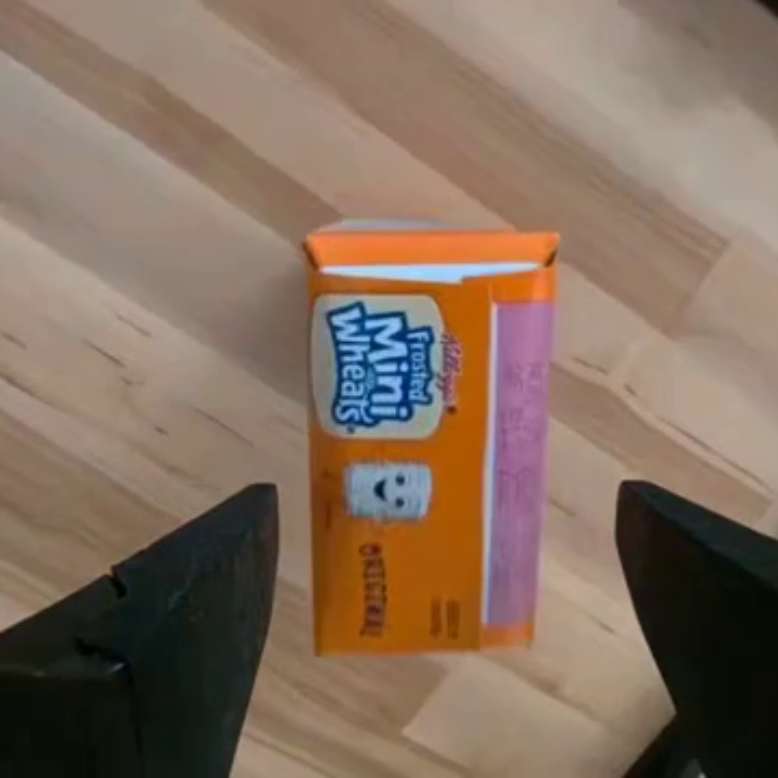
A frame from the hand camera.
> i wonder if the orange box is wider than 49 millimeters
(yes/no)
no
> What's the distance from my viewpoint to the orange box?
112 millimeters
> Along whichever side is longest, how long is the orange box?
71 millimeters
